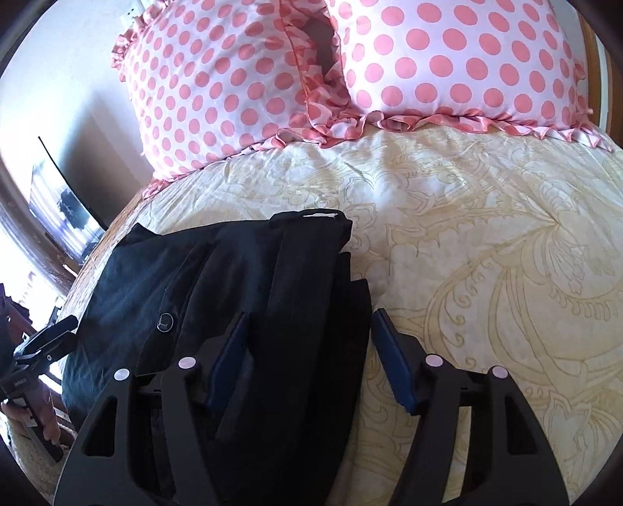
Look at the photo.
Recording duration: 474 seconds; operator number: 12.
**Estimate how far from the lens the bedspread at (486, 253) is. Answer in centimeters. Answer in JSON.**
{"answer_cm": 12.2}

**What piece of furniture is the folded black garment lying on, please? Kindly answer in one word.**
Bed

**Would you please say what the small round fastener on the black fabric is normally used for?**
Fastening clothing closed

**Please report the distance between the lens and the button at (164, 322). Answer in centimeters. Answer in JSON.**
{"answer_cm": 13.5}

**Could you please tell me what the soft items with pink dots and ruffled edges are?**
They are pillows.

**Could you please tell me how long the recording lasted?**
The recording lasted 474 seconds.

